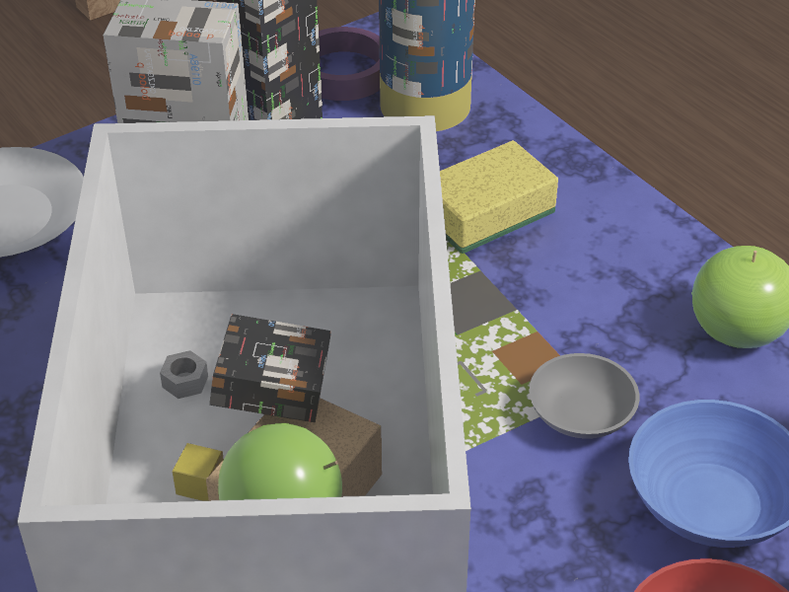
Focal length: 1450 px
Question: The sponge at pixel (x=494, y=195) vs the box at pixel (x=270, y=368): is the first one farther from the camera? Yes or no?
Answer: Yes.

Question: Find the depth of the bowl at pixel (x=584, y=395). [cm]
Answer: 112.8 centimetres.

Question: For this image, determine the depth of the nut at pixel (x=185, y=382). [cm]
Answer: 111.9 centimetres.

